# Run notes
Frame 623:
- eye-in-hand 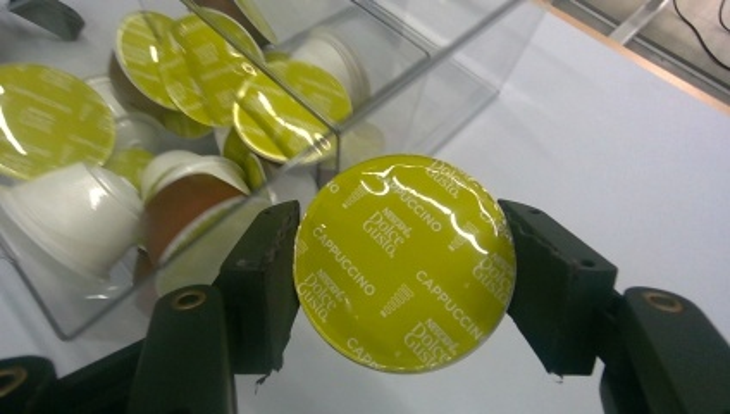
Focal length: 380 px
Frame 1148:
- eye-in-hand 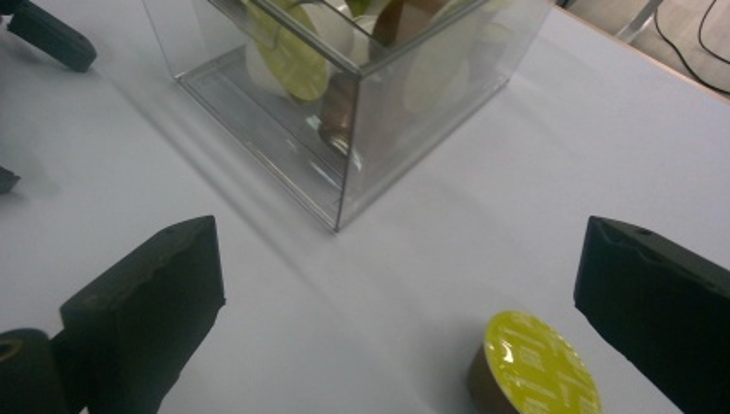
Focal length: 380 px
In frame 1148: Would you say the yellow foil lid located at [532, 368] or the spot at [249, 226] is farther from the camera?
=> the spot at [249, 226]
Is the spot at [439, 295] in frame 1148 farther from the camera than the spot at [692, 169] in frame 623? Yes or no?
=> no
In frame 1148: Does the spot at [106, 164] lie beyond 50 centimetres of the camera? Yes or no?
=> no
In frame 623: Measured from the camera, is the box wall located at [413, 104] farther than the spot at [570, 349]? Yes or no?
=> yes
